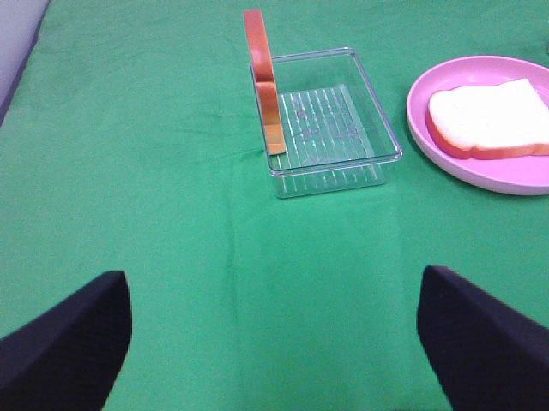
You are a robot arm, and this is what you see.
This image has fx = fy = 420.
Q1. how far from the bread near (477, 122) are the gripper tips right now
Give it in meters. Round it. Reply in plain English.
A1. The gap from the gripper tips to the bread near (477, 122) is around 0.42 meters.

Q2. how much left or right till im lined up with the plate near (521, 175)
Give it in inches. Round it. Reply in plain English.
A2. The TCP must translate sideways to align with the plate near (521, 175), by 10 inches to the right.

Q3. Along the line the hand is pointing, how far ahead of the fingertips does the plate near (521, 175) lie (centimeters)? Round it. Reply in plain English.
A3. Depth-wise, along the approach, the plate near (521, 175) lies in front of the fingers by 31 centimeters.

